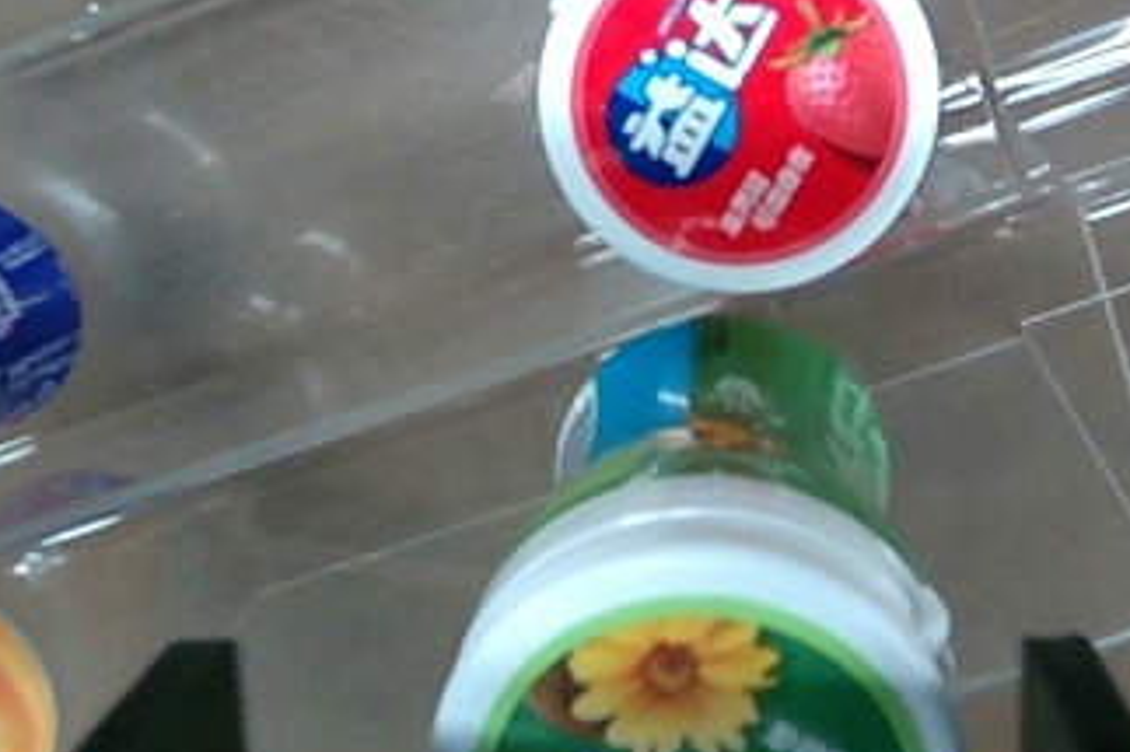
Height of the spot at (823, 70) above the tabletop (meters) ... 0.169
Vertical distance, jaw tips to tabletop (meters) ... 0.208
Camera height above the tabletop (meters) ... 0.349
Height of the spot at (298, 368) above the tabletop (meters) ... 0.000
